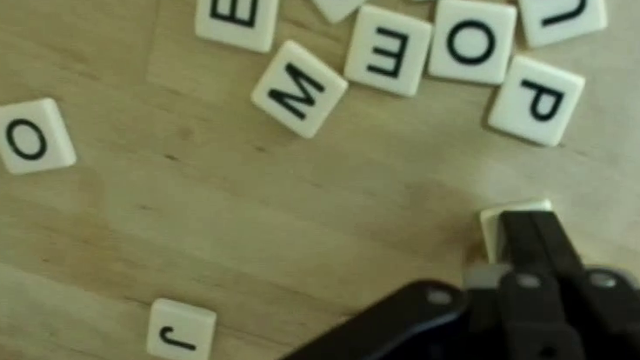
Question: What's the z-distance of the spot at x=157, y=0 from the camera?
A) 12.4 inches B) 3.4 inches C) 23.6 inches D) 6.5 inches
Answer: D)

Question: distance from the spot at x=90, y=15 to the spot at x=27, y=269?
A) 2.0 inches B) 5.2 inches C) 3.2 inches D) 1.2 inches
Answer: C)

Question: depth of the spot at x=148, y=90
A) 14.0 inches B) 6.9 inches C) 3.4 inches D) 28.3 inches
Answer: B)

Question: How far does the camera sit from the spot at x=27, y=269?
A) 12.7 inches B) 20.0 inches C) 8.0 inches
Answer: C)

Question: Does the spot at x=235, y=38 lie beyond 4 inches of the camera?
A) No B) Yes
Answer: B)

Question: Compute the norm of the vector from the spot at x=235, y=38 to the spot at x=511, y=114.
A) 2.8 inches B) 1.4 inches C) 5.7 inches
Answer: A)

